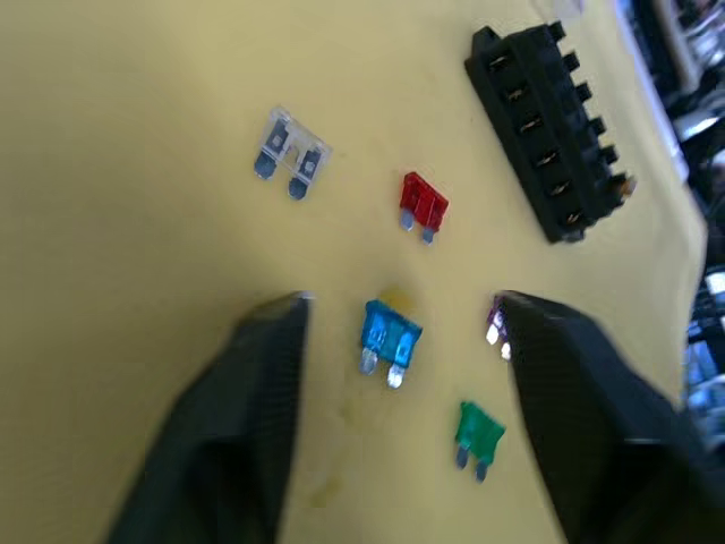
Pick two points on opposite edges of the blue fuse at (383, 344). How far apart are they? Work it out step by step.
Actual size ≈ 1.5 cm
Opposite edges: (374, 370), (396, 312)
Apparent size = √((396 − 374)² + (370 − 312)²) = 62 px
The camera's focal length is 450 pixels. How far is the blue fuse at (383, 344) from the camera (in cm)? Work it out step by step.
Depth = focal length × actual size ÷ apparent size = 450 × 1.5 ÷ 62 = 10.9 cm
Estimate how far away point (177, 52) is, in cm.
9.6
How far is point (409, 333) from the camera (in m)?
0.116
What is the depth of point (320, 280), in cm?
10.2
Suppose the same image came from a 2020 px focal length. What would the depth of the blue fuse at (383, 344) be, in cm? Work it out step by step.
Depth = focal length × actual size ÷ apparent size = 2020 × 1.5 ÷ 62 = 48.9 cm
